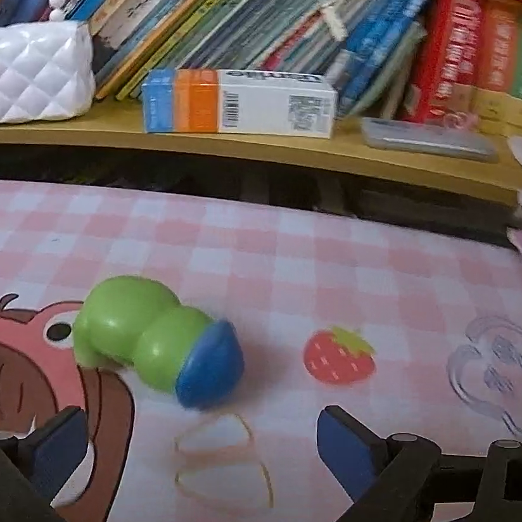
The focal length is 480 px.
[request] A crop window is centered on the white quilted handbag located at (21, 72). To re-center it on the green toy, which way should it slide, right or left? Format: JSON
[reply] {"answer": "right"}
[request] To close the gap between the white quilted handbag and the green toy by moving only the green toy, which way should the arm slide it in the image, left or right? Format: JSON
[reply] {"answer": "left"}
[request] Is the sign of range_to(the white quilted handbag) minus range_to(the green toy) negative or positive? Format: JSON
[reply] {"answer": "positive"}
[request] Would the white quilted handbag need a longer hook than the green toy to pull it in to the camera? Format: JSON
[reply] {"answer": "yes"}
